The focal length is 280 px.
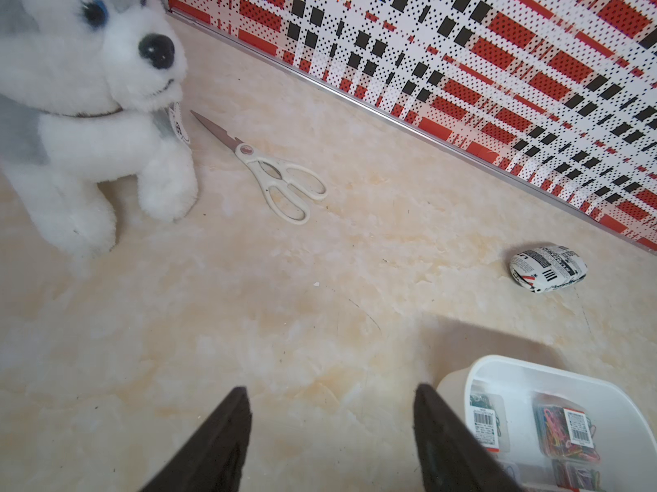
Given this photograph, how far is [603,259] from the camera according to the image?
0.529 m

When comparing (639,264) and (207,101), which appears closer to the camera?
(207,101)

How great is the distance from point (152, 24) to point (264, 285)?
210 mm

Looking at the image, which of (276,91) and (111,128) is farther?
(276,91)

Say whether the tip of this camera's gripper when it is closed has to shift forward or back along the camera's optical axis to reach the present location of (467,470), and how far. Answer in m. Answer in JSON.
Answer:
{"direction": "back", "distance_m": 0.035}

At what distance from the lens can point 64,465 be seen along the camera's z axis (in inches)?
7.65

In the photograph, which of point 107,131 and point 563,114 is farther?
point 563,114

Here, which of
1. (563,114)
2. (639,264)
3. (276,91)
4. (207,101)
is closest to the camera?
(207,101)

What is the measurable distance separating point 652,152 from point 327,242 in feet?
2.084

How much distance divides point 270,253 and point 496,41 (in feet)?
1.477

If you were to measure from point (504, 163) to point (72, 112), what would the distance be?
0.669 metres

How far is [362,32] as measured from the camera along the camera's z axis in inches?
17.31

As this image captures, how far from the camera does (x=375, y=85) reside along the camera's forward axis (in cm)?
50.6

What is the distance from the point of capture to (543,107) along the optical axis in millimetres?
480

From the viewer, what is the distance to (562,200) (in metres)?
0.620

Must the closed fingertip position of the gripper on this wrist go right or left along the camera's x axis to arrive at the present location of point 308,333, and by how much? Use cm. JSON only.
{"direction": "left", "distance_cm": 2.1}

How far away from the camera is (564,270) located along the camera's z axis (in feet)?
1.346

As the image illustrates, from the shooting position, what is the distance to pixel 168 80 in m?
0.174

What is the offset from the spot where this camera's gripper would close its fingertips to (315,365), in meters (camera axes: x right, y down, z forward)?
(-0.014, 0.061, 0.180)

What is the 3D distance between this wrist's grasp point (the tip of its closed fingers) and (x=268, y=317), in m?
0.195

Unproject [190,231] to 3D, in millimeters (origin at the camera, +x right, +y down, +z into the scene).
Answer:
(-143, -14, 289)

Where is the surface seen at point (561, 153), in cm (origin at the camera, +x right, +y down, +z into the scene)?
(46.1, -17.3, 54.3)

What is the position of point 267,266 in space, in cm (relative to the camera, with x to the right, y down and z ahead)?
(-6.6, 2.1, 30.2)

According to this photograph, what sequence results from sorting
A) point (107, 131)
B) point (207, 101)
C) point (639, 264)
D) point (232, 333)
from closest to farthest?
point (107, 131) < point (232, 333) < point (207, 101) < point (639, 264)

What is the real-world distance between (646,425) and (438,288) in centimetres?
24.9

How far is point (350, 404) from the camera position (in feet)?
0.889

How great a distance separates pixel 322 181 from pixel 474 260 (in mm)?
250
